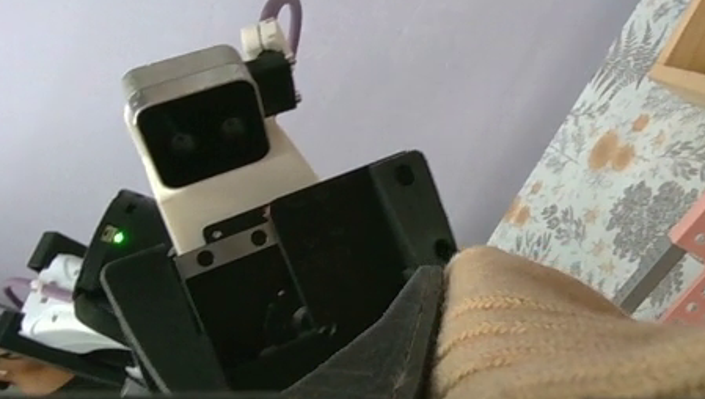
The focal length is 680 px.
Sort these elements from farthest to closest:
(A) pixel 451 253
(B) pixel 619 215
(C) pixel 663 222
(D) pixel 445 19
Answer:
(D) pixel 445 19 > (B) pixel 619 215 > (C) pixel 663 222 > (A) pixel 451 253

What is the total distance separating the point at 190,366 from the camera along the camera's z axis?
22.4cm

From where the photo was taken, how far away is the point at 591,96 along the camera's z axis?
0.751 meters

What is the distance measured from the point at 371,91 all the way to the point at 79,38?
0.320m

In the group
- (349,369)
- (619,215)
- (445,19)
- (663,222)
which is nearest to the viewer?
(349,369)

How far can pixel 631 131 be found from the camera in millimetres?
644

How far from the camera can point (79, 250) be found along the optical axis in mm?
578

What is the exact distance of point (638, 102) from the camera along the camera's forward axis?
65.3 cm

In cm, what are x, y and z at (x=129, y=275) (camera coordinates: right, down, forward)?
(-7.0, 2.5, 23.3)

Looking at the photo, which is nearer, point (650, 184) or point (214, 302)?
point (214, 302)

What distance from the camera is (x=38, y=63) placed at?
789 mm

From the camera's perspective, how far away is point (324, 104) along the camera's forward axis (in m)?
0.819

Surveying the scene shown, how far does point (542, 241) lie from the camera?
2.356 feet

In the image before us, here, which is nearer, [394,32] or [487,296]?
[487,296]

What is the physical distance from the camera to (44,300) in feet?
1.680

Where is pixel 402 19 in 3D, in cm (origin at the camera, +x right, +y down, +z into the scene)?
(6.0, -20.8, 78.5)

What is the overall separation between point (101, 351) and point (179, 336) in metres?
0.377

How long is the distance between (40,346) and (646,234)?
1.612 feet

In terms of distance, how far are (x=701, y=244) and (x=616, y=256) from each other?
0.188 meters

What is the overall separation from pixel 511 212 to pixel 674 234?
41.2cm

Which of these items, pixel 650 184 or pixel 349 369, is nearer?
pixel 349 369

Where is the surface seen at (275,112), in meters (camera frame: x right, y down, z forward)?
(-0.028, -0.033, 0.262)

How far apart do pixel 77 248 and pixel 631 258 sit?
0.458 metres
